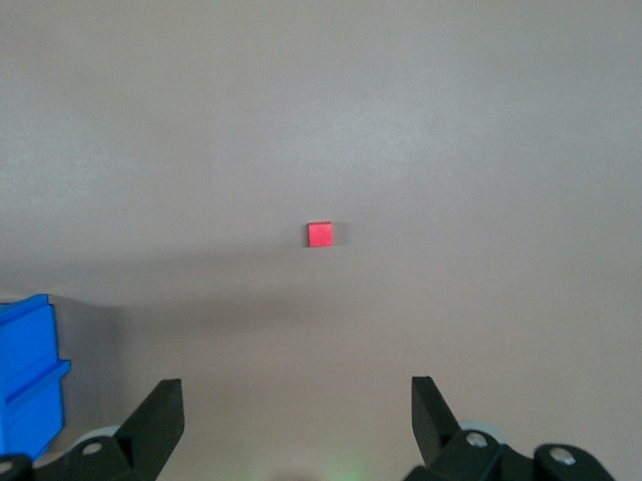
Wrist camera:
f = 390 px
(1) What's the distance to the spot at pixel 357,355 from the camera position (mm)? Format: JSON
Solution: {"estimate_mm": 665}
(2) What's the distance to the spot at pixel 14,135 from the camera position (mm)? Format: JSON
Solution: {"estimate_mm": 600}
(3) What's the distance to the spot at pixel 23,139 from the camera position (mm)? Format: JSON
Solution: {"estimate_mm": 601}
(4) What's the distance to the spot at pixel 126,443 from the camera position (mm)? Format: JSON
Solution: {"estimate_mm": 113}
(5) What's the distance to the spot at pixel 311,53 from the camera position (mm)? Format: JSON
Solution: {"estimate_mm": 586}
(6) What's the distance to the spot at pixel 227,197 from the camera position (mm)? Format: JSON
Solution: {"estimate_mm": 620}
